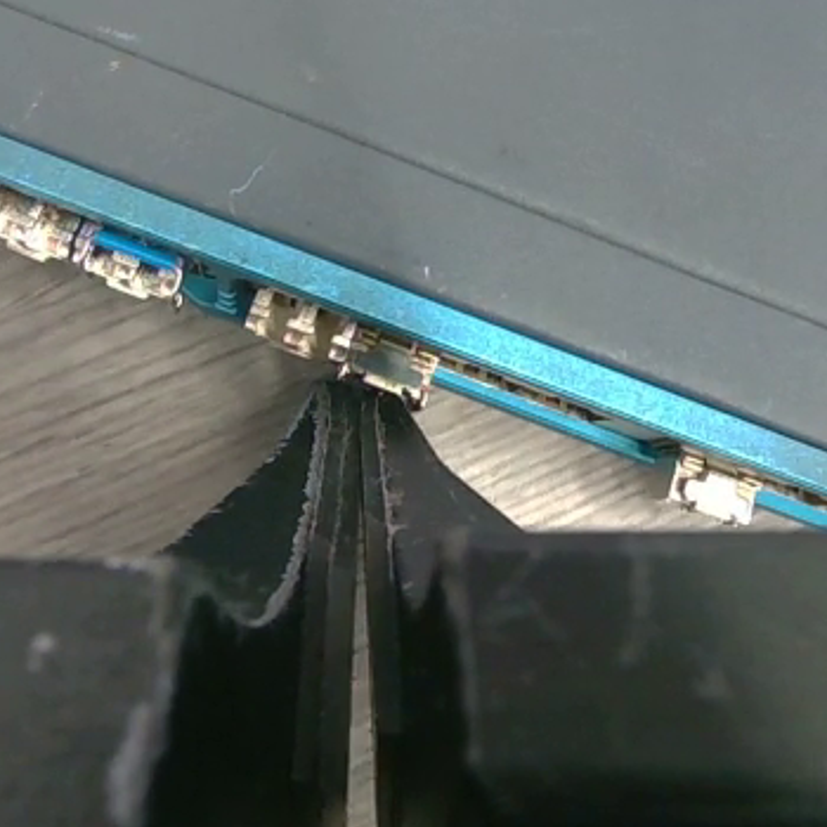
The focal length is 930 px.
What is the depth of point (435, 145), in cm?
12.1
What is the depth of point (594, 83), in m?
0.127
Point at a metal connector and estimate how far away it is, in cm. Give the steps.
Position in the image: (717, 492)
Endpoints: (674, 474), (753, 505)
Apparent size = √((753 - 674)² + (505 - 474)²) = 85 px
Real size ≈ 1.2 cm
Depth = focal length × real size / apparent size = 930 × 1.2 / 85 = 13.1 cm
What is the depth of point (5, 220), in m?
0.120
